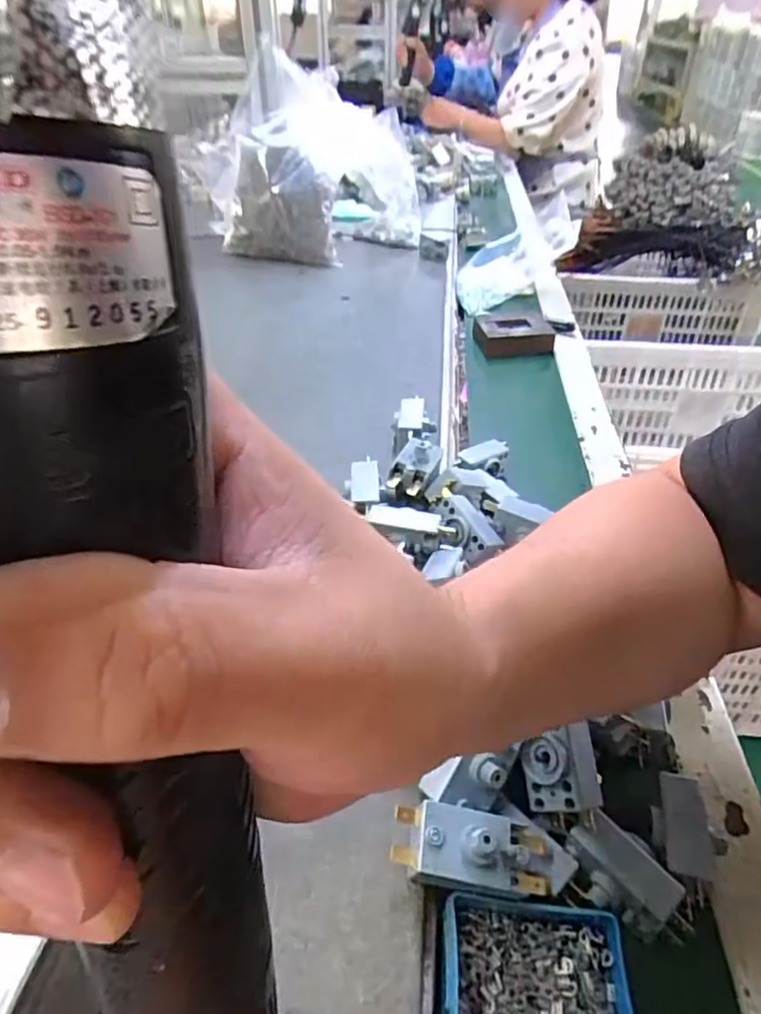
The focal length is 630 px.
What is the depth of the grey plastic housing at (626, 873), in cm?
27.7
